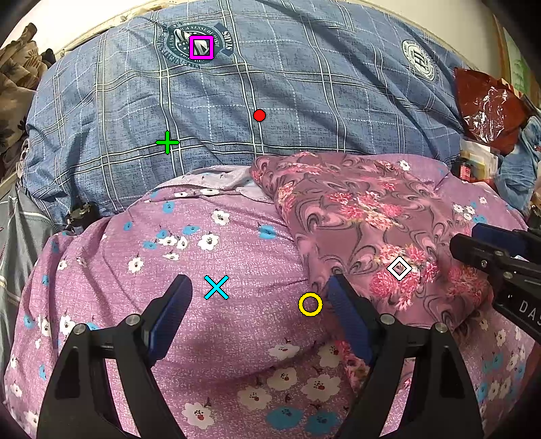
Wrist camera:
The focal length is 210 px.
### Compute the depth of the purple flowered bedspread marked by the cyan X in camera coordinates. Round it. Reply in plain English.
The range from the camera to the purple flowered bedspread marked by the cyan X is 18cm.

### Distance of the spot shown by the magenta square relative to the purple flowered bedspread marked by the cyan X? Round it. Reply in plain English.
In the real scene, the purple flowered bedspread marked by the cyan X and the spot shown by the magenta square are separated by 37cm, point to point.

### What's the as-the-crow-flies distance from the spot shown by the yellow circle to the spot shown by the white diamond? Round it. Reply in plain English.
Taking depth into account, the spot shown by the yellow circle and the spot shown by the white diamond are 8cm apart.

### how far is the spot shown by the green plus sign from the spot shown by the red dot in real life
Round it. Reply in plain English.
The spot shown by the green plus sign lies at a distance from the spot shown by the red dot of about 16cm.

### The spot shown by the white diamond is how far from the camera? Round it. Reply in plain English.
Measured from the camera, the spot shown by the white diamond is 13cm away.

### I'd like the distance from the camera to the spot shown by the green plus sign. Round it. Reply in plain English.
The camera sees the spot shown by the green plus sign at a depth of 30cm.

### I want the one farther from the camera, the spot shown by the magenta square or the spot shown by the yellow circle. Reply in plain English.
Of the spot shown by the magenta square and the spot shown by the yellow circle, the one farther from the camera is the spot shown by the magenta square.

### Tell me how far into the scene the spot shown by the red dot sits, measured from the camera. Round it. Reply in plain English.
The spot shown by the red dot lies at roughly 31cm from the camera.

